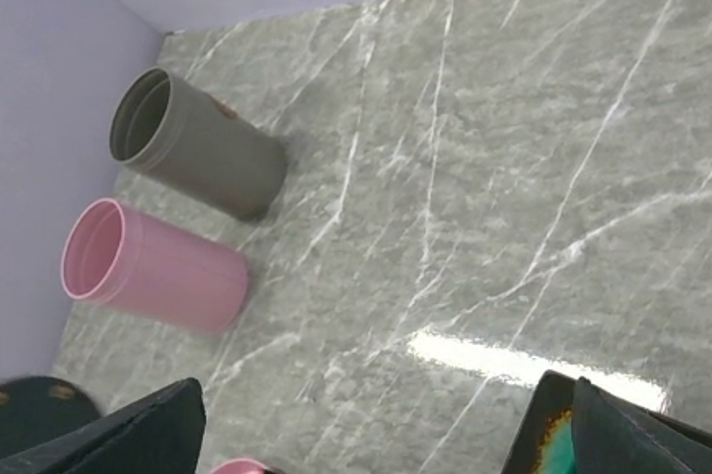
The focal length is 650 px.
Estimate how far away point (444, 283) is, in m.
0.570
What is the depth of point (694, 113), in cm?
48.1
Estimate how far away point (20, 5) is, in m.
0.851
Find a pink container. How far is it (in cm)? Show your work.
Pixel: (130, 262)
Endpoints: (68, 242), (246, 289)
Size in the image = √((246 − 68)² + (289 − 242)²) = 184 px
Real size ≈ 18.5 cm
Distance = focal length × real size / size in the image = 650 × 18.5 / 184 = 65.4 cm
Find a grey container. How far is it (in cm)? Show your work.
Pixel: (174, 134)
Endpoints: (119, 105), (280, 185)
Size in the image = √((280 − 119)² + (185 − 105)²) = 180 px
Real size ≈ 18.5 cm
Distance = focal length × real size / size in the image = 650 × 18.5 / 180 = 66.8 cm
